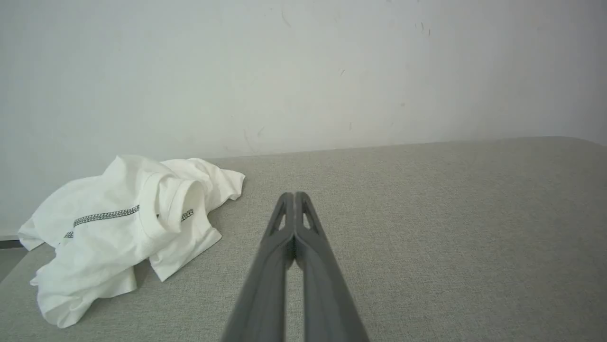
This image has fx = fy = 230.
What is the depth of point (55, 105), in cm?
51.0
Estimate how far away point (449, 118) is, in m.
0.581
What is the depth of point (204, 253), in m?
0.261
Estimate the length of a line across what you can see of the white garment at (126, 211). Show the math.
Real size ≈ 13.5 cm
Edge pixels: (106, 169), (157, 274)
Size in pixels = √((157 - 106)² + (274 - 169)²) = 117 px
